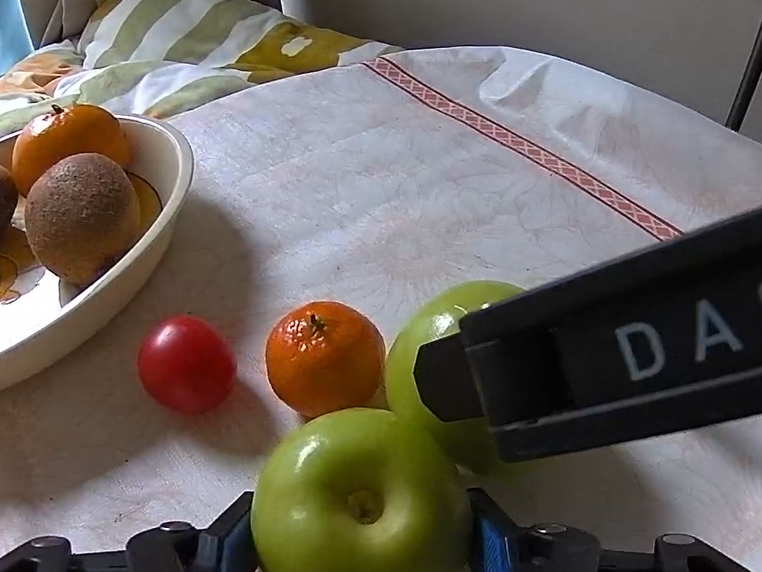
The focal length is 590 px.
### To hold on to the red tomato at pixel [186, 363] for as long as possible while panning, which way should the camera go, right or left?
left

### If this photo were printed and then turned round through a half circle, which side would the red tomato at pixel [186, 363] be on, right or left?
right

